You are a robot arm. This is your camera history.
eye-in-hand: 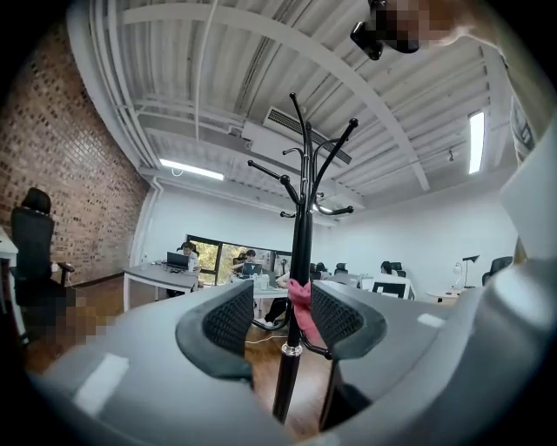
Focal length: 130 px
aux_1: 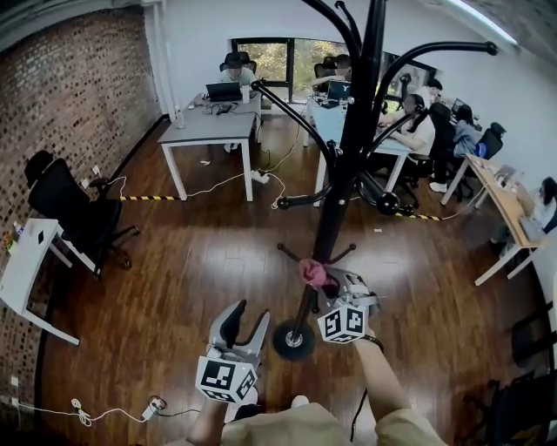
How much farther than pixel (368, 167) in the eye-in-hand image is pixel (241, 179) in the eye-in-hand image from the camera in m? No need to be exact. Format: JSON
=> {"answer_m": 1.1}
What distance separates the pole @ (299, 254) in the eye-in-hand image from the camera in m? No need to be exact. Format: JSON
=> {"answer_m": 0.3}
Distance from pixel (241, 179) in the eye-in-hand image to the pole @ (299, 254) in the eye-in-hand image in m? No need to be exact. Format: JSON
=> {"answer_m": 3.4}
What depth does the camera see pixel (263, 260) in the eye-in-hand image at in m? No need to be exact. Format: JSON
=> {"answer_m": 4.0}
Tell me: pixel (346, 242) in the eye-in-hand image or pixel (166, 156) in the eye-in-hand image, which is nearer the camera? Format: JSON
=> {"answer": "pixel (166, 156) in the eye-in-hand image"}
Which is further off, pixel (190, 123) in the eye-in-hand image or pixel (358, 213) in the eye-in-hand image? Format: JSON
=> {"answer": "pixel (358, 213) in the eye-in-hand image"}
